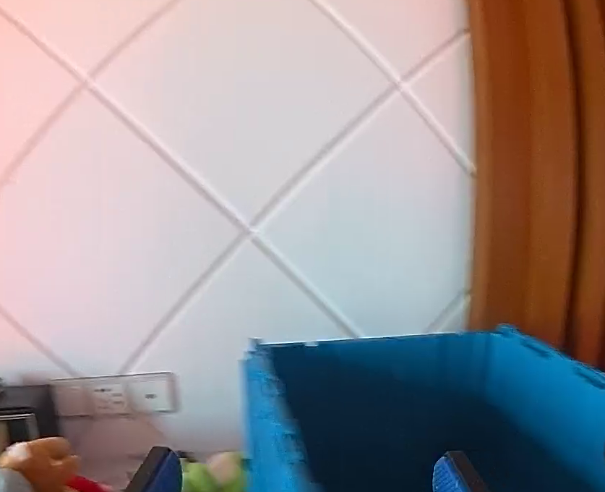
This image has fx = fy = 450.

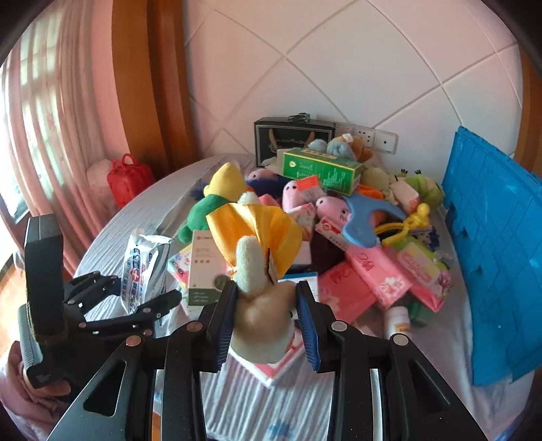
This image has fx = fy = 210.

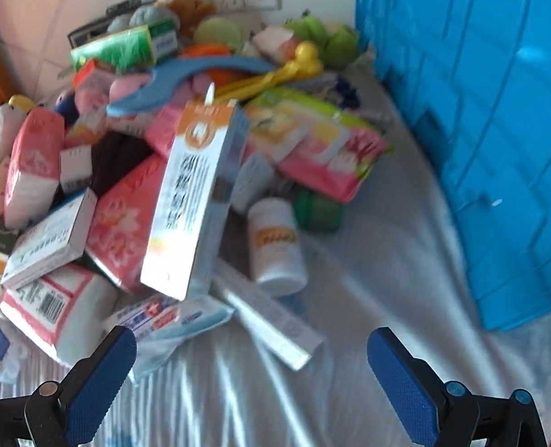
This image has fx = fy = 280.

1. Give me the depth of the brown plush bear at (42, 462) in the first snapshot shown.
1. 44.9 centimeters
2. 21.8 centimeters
1
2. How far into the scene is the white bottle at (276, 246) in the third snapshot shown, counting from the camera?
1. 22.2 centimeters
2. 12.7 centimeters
1
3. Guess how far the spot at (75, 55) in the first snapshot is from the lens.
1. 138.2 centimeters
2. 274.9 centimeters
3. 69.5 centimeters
3
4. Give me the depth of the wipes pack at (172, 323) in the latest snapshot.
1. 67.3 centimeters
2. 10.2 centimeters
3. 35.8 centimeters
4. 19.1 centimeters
4
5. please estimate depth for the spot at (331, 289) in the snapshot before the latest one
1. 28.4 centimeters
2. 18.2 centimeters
1
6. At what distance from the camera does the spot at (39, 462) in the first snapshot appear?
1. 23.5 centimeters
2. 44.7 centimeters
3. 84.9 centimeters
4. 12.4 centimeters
2
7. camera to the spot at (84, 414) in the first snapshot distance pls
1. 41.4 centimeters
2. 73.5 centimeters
2
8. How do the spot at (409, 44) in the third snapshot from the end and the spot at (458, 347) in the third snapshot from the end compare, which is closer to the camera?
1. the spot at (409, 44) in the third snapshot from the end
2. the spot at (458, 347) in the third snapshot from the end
2
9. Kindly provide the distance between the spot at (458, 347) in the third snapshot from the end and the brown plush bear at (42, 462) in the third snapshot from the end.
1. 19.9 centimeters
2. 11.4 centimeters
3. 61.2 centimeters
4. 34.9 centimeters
3
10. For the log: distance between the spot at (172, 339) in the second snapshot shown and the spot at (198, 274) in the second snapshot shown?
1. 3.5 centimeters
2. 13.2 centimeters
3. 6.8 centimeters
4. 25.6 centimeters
4
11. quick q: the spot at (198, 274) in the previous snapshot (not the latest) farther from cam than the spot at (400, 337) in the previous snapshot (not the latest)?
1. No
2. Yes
2
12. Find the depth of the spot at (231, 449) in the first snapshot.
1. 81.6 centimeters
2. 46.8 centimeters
1
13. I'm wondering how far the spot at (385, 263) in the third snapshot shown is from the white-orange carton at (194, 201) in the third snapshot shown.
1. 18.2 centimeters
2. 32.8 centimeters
1
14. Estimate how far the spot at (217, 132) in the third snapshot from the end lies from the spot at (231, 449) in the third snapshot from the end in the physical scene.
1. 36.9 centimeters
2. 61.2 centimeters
2
